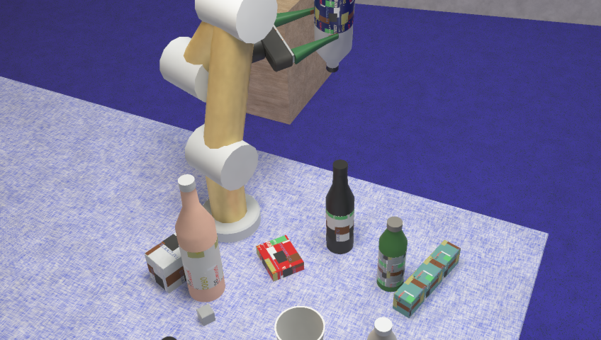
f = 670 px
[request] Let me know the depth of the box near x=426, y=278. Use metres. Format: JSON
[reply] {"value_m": 1.33}
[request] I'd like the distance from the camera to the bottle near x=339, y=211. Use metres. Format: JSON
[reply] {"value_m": 1.37}
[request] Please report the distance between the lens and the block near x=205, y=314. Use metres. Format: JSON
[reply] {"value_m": 1.31}
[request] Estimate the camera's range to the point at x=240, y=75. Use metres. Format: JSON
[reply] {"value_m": 1.29}
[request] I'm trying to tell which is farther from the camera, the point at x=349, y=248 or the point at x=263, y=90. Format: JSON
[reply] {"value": "point at x=263, y=90"}
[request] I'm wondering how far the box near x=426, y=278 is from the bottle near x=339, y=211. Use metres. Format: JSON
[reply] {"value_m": 0.22}
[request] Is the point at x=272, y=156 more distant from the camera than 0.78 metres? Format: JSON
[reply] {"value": true}
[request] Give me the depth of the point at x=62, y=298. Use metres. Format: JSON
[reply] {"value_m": 1.39}
